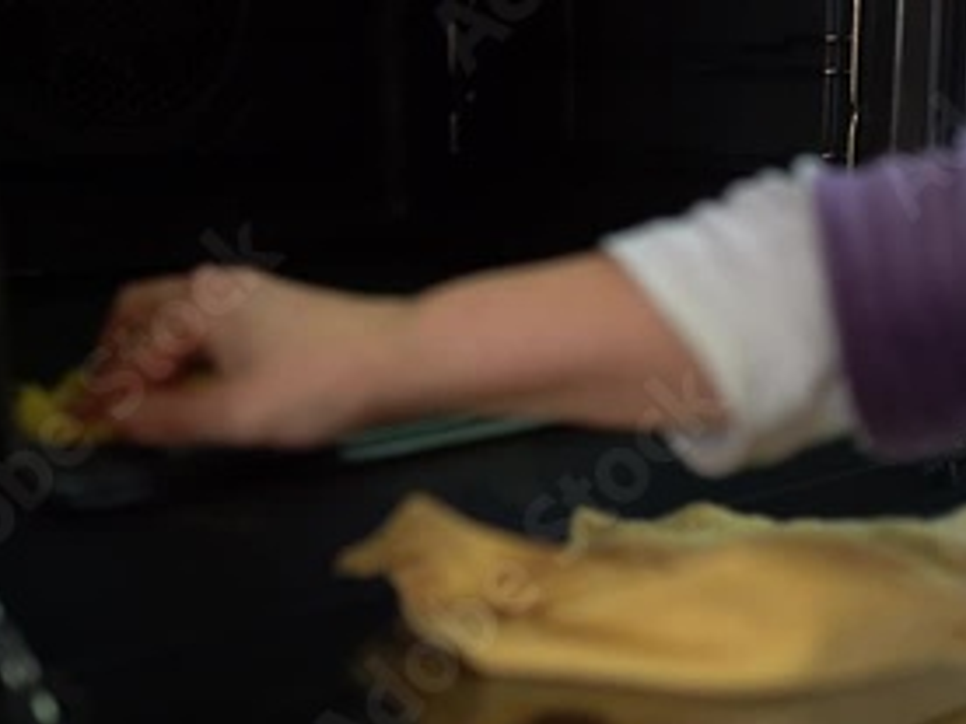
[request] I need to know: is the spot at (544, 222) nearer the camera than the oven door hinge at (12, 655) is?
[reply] no
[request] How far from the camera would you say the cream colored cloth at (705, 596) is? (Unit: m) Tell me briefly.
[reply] The cream colored cloth at (705, 596) sits about 1.152 m away.
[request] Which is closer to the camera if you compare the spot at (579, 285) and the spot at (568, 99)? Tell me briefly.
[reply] The closer one is the spot at (579, 285).
